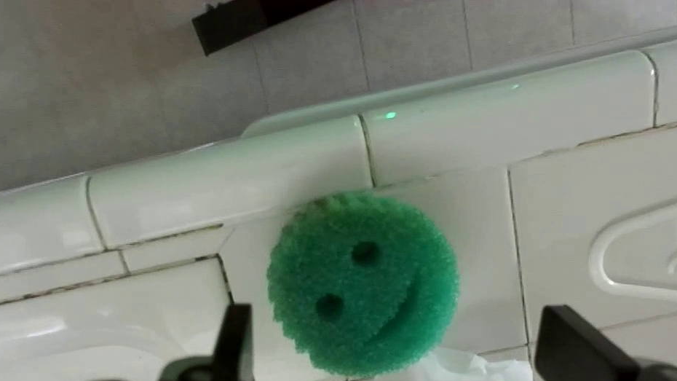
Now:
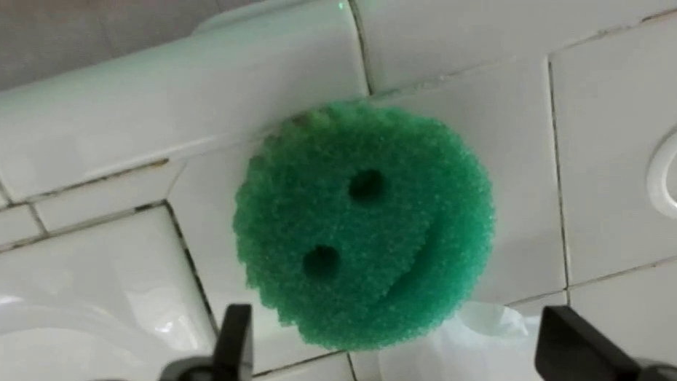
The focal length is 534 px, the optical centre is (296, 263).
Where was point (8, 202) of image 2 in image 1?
[104, 248]
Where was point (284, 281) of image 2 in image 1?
[301, 318]
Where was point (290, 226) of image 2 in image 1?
[308, 278]
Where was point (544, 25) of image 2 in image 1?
[503, 145]
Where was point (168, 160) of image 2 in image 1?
[222, 225]
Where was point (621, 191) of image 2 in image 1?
[568, 270]
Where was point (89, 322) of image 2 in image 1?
[151, 343]
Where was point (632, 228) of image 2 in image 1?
[579, 299]
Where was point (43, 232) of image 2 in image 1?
[126, 271]
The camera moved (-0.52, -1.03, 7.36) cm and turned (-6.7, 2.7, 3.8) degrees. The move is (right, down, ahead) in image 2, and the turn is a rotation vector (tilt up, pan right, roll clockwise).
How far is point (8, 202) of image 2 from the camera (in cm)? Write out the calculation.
In image 1: (104, 248)
Lens distortion: small
Without the rotation = (104, 248) rotated by (6.7, -2.7, -3.8) degrees = (71, 198)
Parallax in x = 71 - 8 = 63 px
Pixels from centre = 71 - 296 = -225 px
Depth = (focal length × move right - pixels from centre × move ahead) / parallax = (534 × (-0.52) - (-225) × 7.36) / 63 = (-277.68 - (-1656)) / 63 = 1378.32 / 63 = 21.9 cm
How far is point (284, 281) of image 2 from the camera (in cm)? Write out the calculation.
In image 1: (301, 318)
Lens distortion: small
Without the rotation = (301, 318) rotated by (6.7, -2.7, -3.8) degrees = (277, 256)
Parallax in y = 256 - 281 = -25 px
Pixels from centre = 256 - 263 = -7 px
Depth = (focal length × move down - pixels from centre × move ahead) / parallax = (534 × (-1.03) - (-7) × 7.36) / (-25) = (-550.02 - (-51.52)) / (-25) = -498.5 / (-25) = 19.9 cm
